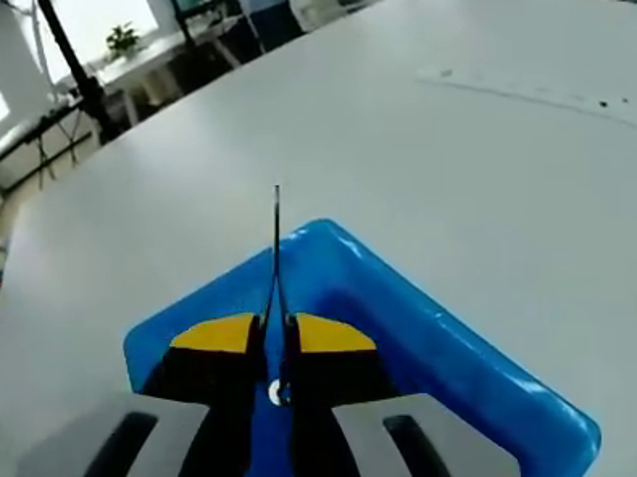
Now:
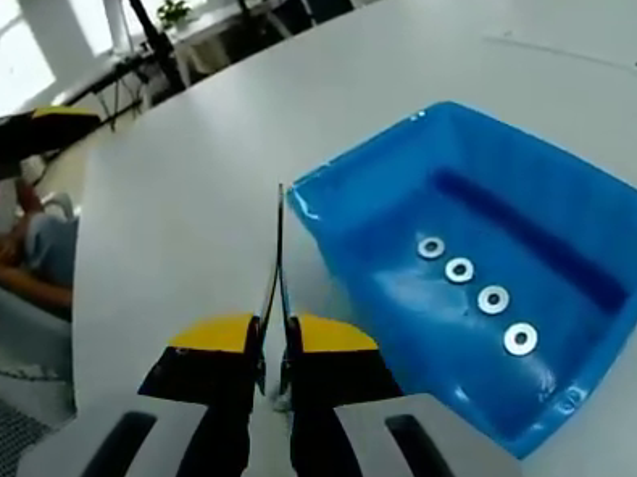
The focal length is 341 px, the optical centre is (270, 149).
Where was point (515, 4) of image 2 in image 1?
[467, 27]
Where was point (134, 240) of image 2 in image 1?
[39, 330]
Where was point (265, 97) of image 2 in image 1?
[177, 158]
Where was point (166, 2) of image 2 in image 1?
[116, 30]
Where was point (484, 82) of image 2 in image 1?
[414, 143]
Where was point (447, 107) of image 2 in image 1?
[333, 223]
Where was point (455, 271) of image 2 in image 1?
hidden
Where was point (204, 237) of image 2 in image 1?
[92, 339]
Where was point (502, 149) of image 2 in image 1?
[398, 290]
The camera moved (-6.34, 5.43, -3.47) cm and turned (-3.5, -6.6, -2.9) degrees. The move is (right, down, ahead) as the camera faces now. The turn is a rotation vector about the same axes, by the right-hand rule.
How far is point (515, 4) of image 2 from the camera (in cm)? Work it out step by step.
In image 1: (467, 27)
Lens distortion: too large to triangulate
Depth by eye ≈ 47.3 cm
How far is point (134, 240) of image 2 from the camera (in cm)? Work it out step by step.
In image 1: (39, 330)
Lens distortion: too large to triangulate
Depth by eye ≈ 29.0 cm
